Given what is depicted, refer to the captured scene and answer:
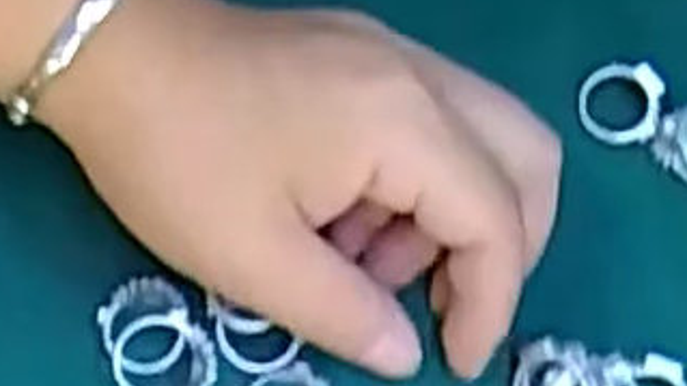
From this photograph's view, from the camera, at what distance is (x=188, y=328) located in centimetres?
34.0

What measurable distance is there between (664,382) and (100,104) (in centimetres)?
15.1

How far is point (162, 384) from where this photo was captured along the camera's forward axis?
34.2 cm

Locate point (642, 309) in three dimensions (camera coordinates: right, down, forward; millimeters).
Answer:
(76, 29, 377)

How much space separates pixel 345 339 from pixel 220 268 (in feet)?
0.112

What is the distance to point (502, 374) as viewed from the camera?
14.02 inches

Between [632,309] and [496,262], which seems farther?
[632,309]

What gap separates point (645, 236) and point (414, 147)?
0.096m

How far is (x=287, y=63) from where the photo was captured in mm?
316

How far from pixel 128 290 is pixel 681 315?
141 mm

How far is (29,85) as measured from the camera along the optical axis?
12.99 inches

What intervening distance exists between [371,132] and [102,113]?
6.0 centimetres

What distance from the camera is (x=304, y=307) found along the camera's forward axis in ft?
1.079

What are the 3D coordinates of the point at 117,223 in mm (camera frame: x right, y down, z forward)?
(-55, 7, 343)

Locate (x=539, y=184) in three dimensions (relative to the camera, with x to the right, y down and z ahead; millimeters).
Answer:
(45, -2, 339)

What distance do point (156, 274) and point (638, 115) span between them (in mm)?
135

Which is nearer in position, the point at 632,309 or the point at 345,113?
the point at 345,113

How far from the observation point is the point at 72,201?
349 millimetres

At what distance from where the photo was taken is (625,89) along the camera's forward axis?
0.387m

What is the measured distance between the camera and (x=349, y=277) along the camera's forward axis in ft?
1.102

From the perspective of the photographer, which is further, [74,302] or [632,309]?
[632,309]
